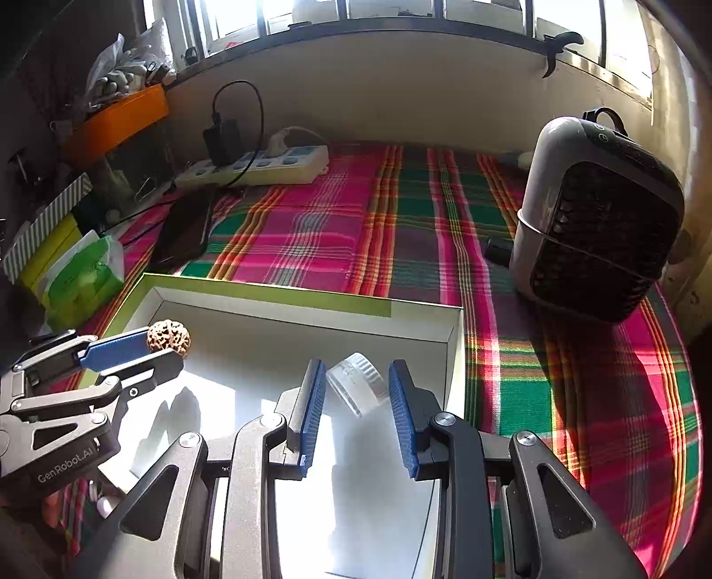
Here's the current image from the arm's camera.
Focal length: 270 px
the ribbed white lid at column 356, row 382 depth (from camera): 11.1 centimetres.
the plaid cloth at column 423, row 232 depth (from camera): 23.2 centimetres.
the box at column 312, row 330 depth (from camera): 17.3 centimetres.
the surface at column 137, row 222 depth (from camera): 33.3 centimetres.
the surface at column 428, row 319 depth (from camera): 14.4 centimetres.
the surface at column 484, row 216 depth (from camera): 24.6 centimetres.
